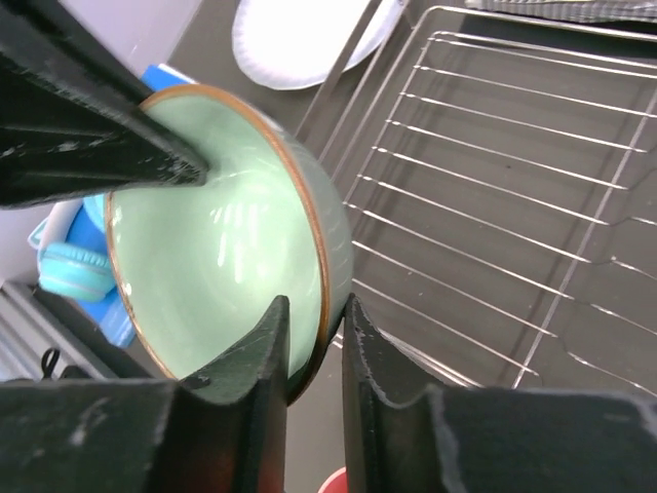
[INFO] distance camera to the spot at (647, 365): 28.0 centimeters
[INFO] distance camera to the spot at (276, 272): 17.4 centimeters
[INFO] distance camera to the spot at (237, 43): 46.6 centimeters
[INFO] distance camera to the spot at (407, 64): 41.7 centimeters
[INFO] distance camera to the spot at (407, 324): 35.1 centimeters
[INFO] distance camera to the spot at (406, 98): 40.7 centimeters
